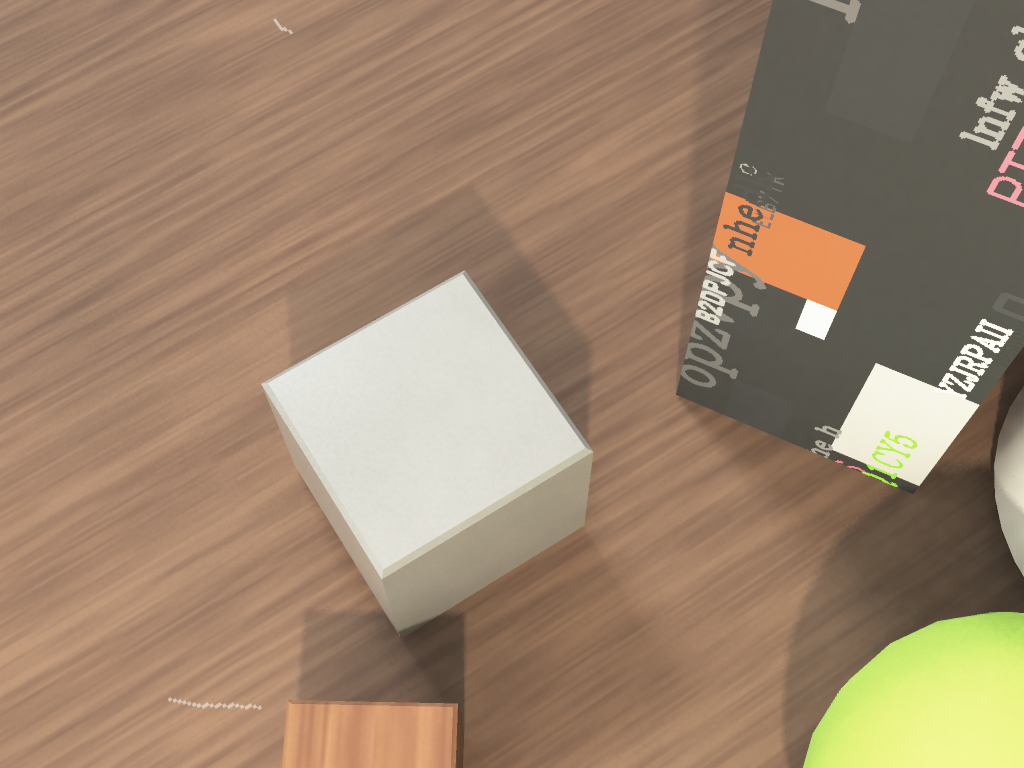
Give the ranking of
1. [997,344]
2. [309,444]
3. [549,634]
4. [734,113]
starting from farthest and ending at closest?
[734,113], [549,634], [309,444], [997,344]

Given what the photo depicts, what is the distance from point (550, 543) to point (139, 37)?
17.3cm

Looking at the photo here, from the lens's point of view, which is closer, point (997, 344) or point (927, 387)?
point (997, 344)

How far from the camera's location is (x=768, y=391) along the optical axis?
0.987ft

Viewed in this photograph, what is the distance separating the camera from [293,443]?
282 mm

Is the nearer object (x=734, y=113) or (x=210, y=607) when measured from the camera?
(x=210, y=607)

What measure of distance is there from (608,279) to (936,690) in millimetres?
135

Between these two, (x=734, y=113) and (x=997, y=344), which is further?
(x=734, y=113)

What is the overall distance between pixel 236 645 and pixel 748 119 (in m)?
0.157

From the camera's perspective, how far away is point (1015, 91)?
0.192 metres

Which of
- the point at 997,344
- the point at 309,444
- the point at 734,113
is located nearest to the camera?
the point at 997,344

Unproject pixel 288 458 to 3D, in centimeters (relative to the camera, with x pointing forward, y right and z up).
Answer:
(31.8, -5.0, -1.7)

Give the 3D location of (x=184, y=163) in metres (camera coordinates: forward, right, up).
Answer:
(0.350, -0.081, 0.055)

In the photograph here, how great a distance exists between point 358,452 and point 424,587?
0.103ft

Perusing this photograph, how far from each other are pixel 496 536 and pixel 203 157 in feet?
0.441

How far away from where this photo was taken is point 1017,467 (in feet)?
0.964

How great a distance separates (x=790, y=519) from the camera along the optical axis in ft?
1.021

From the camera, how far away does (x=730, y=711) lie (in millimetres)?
294

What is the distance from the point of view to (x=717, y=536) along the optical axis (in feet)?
1.016

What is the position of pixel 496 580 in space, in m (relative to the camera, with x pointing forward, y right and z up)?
(0.306, -0.003, -0.043)

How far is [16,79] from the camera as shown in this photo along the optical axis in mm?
361

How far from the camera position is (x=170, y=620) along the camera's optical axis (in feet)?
0.994

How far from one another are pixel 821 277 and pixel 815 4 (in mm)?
69
